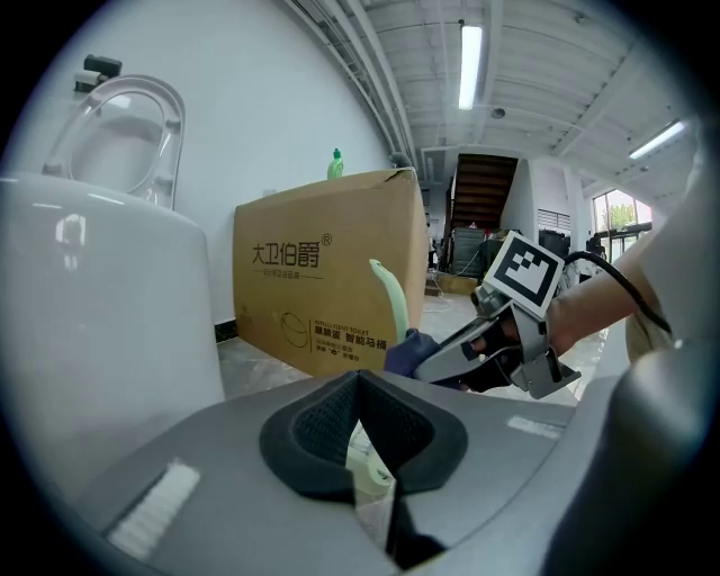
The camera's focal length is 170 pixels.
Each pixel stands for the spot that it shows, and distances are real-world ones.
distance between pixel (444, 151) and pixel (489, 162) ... 1.04 m
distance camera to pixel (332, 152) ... 1.27 m
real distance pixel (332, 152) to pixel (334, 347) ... 1.59 m
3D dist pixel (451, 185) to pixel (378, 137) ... 2.33 m
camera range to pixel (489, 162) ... 2.42 m
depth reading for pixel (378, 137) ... 2.19 m
